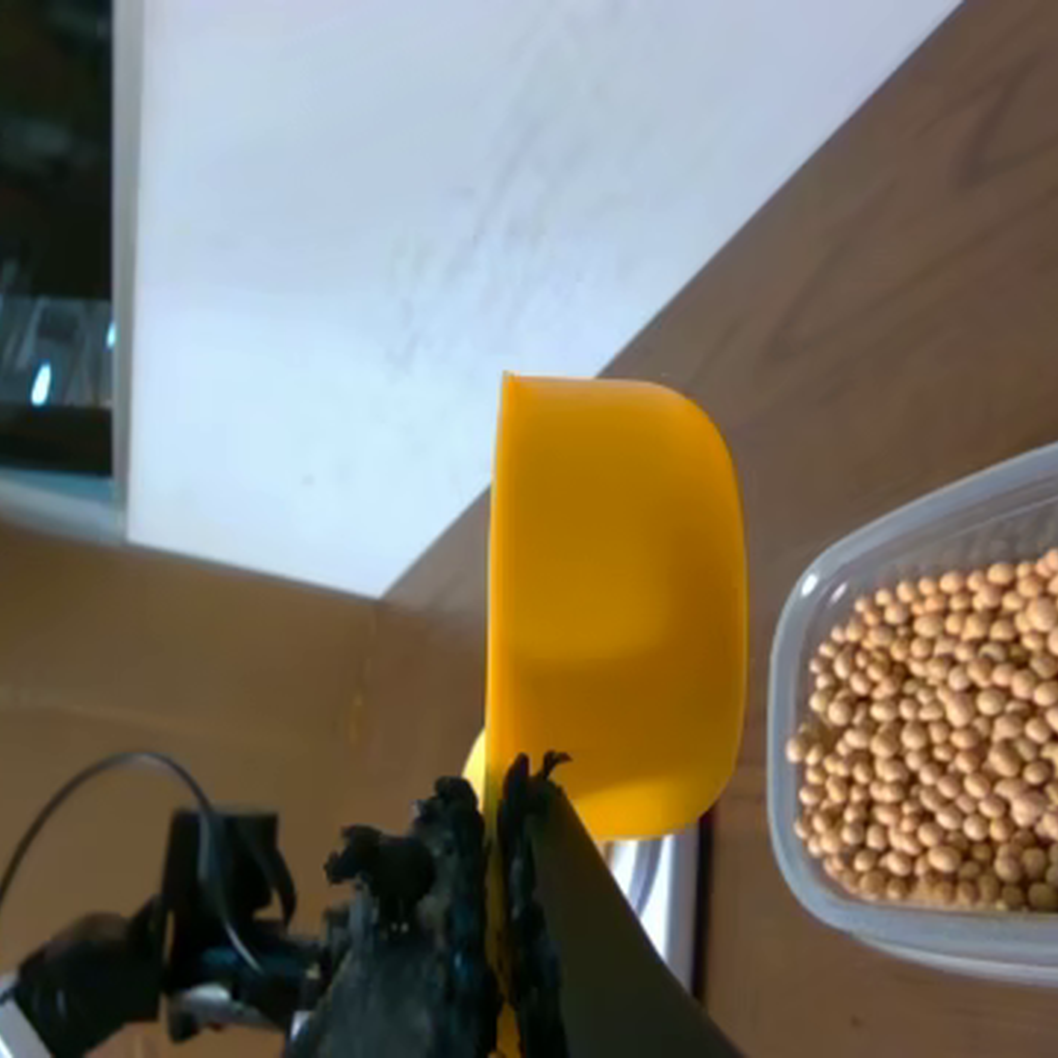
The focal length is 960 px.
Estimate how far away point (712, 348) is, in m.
0.569
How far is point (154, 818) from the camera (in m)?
1.155
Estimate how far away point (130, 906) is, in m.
1.114
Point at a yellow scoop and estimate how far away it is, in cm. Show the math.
Pixel: (621, 562)
Endpoints: (489, 599), (743, 621)
Size in the image = √((743 - 489)² + (621 - 599)²) = 255 px
Physical size ≈ 3.0 cm
Depth = focal length × physical size / size in the image = 960 × 3.0 / 255 = 11.3 cm
